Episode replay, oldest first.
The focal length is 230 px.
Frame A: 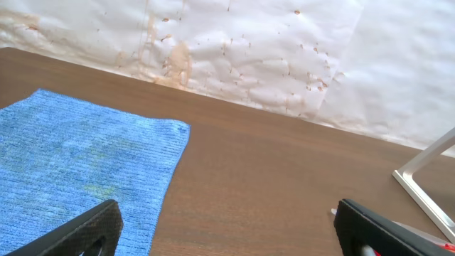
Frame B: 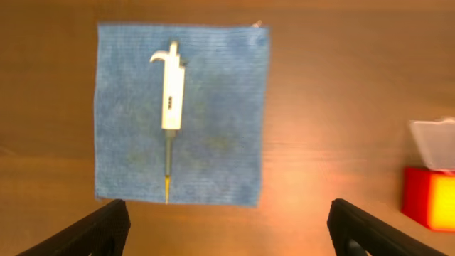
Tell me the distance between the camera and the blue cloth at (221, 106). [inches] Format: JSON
{"value_in": 15.6}
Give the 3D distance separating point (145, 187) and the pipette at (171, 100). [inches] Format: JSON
{"value_in": 6.4}
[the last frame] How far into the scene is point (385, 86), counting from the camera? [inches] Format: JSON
{"value_in": 15.3}
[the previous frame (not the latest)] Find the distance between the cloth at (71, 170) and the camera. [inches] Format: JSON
{"value_in": 11.8}
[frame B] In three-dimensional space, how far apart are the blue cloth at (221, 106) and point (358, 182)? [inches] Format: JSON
{"value_in": 10.7}
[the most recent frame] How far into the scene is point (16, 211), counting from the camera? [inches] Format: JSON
{"value_in": 16.3}
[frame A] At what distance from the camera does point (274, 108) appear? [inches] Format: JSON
{"value_in": 24.7}
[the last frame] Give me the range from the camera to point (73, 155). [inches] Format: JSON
{"value_in": 16.0}
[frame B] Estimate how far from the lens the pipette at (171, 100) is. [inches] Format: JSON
{"value_in": 14.8}
